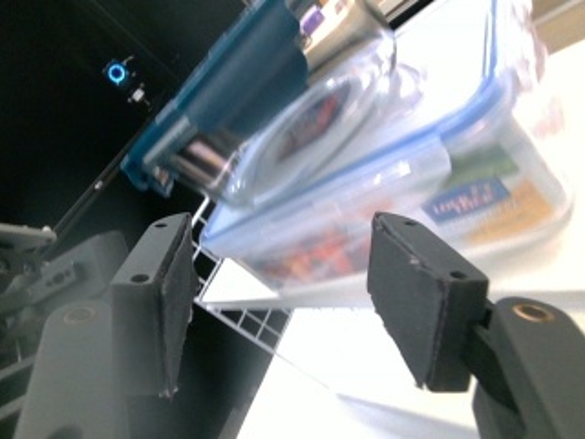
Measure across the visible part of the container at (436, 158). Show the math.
Physical size ≈ 14.8 cm
Edge pixels: (236, 172), (558, 112)
Apparent size = √((558 - 236)² + (172 - 112)²) = 328 px
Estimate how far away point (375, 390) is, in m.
0.396
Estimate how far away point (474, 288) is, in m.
0.071
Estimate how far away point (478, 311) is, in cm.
7.3
